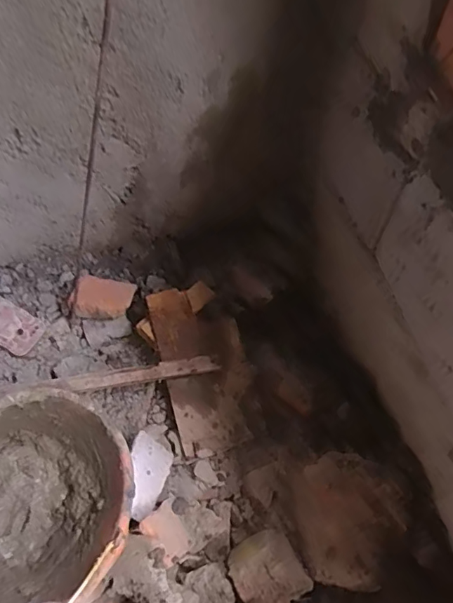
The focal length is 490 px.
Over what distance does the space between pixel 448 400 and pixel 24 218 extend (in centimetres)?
71.6

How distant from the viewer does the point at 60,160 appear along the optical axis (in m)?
0.777

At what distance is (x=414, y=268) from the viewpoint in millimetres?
671

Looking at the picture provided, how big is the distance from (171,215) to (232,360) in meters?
0.298

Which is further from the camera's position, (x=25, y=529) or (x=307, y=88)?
(x=307, y=88)

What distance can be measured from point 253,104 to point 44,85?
0.312 meters

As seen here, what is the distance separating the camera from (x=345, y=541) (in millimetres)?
646

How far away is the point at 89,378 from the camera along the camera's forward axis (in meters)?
0.785

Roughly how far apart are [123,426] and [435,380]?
494 mm

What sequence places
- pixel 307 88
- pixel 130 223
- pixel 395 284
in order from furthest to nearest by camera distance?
pixel 130 223
pixel 307 88
pixel 395 284

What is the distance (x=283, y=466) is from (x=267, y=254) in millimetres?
395

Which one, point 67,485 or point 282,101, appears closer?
point 67,485

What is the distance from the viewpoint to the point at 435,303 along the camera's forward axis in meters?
0.633

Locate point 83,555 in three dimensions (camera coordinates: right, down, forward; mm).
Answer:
(-190, 340, 600)

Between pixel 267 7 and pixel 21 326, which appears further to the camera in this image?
pixel 21 326

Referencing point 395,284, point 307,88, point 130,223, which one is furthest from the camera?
point 130,223

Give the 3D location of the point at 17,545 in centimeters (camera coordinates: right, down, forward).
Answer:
(-30.3, 35.4, 64.9)

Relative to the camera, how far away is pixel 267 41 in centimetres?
74.8

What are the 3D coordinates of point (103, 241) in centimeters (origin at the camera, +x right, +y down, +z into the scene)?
(-23.3, -10.7, 93.3)

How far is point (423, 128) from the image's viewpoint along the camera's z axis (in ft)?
1.851

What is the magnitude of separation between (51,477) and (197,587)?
269 mm

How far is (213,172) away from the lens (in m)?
0.889

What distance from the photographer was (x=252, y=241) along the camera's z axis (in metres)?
0.951
